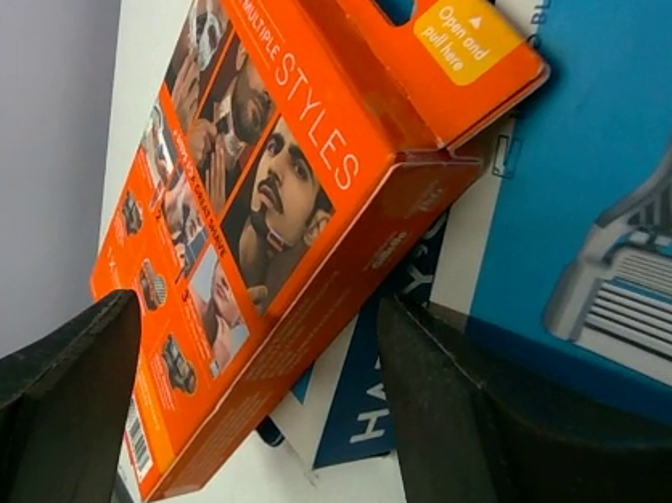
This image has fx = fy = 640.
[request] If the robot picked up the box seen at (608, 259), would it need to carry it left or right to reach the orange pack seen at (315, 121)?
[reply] left
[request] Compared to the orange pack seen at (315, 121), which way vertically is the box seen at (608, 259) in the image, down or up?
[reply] down
